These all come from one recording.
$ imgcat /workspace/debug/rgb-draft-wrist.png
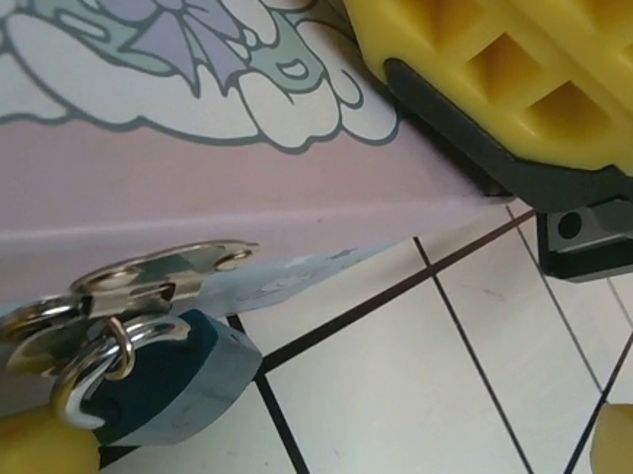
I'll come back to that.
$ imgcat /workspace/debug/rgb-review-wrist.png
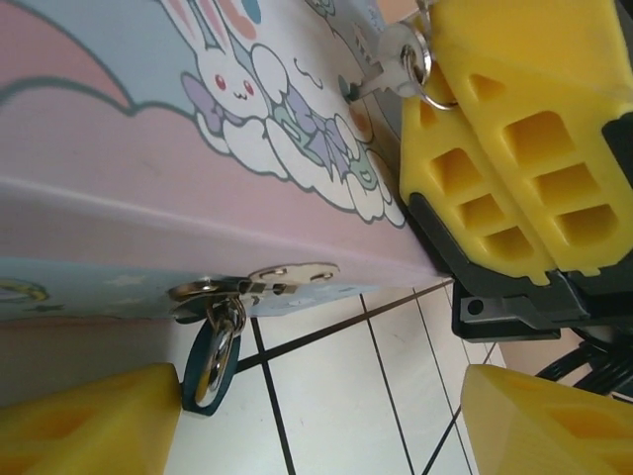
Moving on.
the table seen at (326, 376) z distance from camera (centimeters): 18.3
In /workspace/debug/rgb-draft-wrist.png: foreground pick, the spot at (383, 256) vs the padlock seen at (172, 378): padlock seen at (172, 378)
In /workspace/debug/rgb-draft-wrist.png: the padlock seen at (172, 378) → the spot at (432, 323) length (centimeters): 13.8
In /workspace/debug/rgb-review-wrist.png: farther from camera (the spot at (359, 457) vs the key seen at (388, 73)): spot at (359, 457)
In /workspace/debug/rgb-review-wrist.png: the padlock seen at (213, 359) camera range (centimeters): 8.4
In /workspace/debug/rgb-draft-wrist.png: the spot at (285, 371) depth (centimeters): 15.5
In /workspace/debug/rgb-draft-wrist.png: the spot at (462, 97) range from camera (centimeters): 8.2
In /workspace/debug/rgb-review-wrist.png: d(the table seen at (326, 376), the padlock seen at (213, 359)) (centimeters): 10.9
